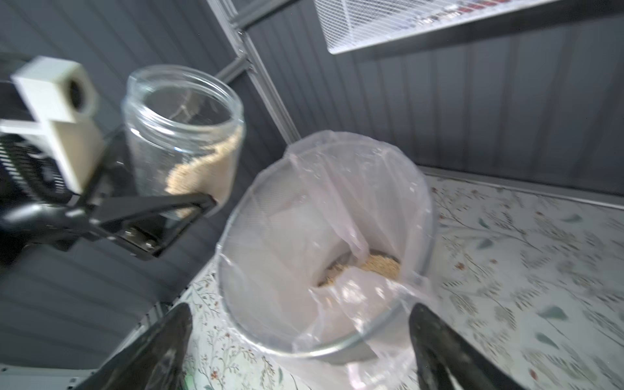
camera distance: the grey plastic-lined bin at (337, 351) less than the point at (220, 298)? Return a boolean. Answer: True
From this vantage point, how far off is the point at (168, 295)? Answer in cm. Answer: Somewhere near 72.5 cm.
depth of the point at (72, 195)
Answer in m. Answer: Around 0.172 m.
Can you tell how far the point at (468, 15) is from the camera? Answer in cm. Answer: Estimated at 24.1 cm.
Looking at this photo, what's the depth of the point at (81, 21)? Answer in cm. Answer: About 47.8 cm from the camera.
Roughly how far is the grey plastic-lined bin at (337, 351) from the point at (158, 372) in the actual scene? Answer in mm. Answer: About 126 mm.
